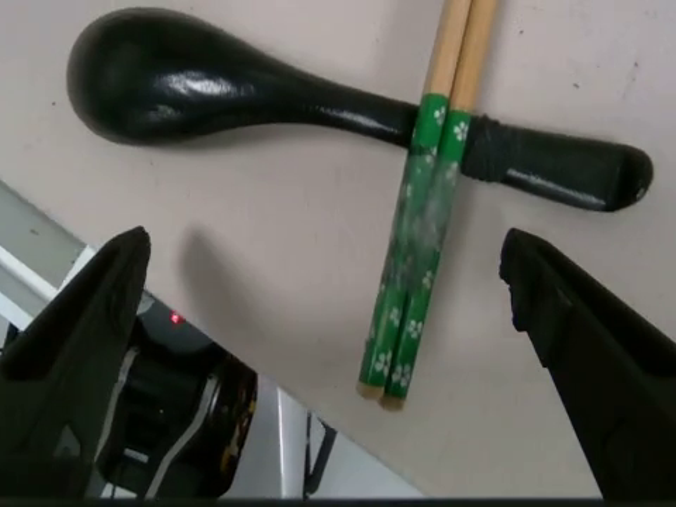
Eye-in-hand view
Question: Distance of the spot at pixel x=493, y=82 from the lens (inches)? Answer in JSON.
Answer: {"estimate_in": 5.1}

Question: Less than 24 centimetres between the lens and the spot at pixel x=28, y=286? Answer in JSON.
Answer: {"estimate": false}

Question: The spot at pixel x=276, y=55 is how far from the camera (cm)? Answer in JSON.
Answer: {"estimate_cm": 12.9}

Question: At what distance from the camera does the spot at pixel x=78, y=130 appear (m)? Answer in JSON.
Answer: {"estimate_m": 0.130}

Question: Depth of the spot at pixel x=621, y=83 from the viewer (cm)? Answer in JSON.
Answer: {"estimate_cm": 13.0}

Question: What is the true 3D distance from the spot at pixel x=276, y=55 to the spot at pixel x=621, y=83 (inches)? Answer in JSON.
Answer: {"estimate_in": 3.7}

